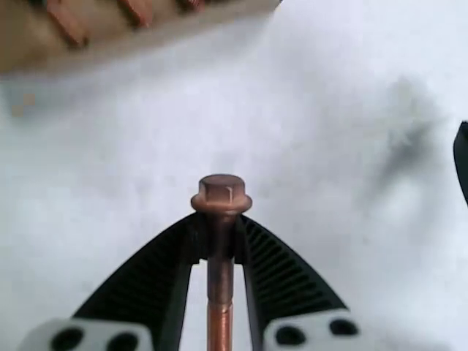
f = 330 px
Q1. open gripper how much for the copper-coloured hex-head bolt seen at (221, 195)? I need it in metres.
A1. 0.019

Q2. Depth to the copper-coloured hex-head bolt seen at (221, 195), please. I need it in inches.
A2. 5.0

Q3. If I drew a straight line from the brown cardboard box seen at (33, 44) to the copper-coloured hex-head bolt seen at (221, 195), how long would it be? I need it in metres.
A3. 0.154

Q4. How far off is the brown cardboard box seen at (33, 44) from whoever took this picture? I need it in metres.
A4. 0.192

